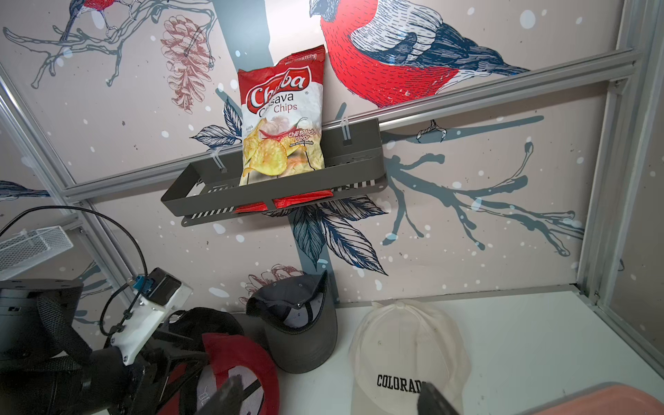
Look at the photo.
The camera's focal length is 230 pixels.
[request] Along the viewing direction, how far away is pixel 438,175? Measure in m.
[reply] around 0.519 m
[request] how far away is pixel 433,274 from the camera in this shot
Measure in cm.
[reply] around 59.7 cm
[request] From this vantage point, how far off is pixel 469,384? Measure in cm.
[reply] around 39.6 cm
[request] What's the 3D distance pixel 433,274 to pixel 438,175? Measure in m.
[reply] around 0.241 m
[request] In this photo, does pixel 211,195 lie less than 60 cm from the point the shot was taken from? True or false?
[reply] true
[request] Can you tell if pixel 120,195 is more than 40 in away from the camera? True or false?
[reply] false
